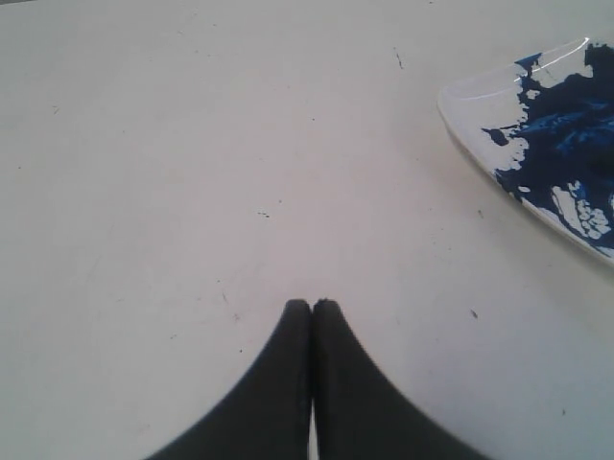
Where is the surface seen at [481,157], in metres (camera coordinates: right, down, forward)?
(0.122, -0.036, 0.330)

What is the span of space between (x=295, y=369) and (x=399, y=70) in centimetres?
39.5

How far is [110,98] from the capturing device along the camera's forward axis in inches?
17.30

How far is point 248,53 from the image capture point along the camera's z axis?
48.3cm

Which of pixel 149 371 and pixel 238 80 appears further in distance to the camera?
pixel 238 80

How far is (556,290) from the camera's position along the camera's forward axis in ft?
0.867

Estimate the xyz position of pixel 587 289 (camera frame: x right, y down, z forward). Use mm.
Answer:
(155, 45, 263)

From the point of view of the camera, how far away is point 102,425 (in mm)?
234

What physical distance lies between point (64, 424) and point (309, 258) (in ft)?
0.506

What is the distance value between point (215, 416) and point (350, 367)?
2.6cm

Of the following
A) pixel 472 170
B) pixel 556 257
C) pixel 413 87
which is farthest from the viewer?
pixel 413 87

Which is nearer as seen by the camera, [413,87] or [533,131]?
[533,131]

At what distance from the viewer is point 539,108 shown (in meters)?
0.370

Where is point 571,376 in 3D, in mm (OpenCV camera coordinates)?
(129, 81, 232)

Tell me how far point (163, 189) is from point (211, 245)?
71 millimetres

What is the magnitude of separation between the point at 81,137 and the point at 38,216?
9.1cm

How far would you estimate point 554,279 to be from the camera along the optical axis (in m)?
0.269

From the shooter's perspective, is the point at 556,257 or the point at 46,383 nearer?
the point at 46,383

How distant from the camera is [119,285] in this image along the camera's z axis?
29.0 centimetres

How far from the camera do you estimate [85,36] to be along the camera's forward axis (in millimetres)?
527

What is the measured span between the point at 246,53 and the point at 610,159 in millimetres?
336

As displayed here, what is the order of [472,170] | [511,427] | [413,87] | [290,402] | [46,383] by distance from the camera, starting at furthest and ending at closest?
1. [413,87]
2. [472,170]
3. [46,383]
4. [511,427]
5. [290,402]

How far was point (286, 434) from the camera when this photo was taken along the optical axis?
0.064m
